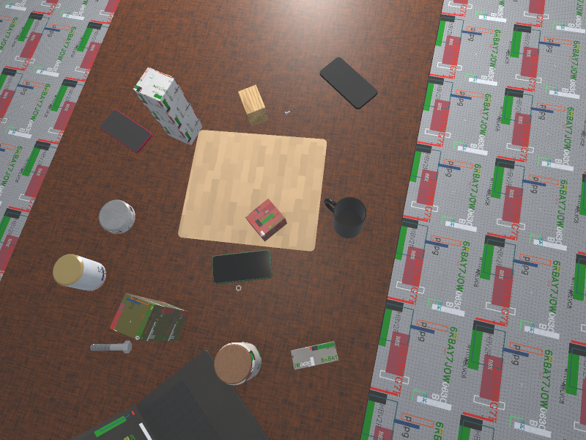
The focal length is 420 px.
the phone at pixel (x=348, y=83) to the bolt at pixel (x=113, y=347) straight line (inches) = 36
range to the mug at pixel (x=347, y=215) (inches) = 41
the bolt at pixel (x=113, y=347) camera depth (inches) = 39
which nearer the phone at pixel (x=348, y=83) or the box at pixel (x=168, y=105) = box
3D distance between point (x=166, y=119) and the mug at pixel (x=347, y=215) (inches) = 20
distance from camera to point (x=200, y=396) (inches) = 38
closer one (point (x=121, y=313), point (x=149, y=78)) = point (x=121, y=313)
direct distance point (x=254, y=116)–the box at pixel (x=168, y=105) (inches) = 9
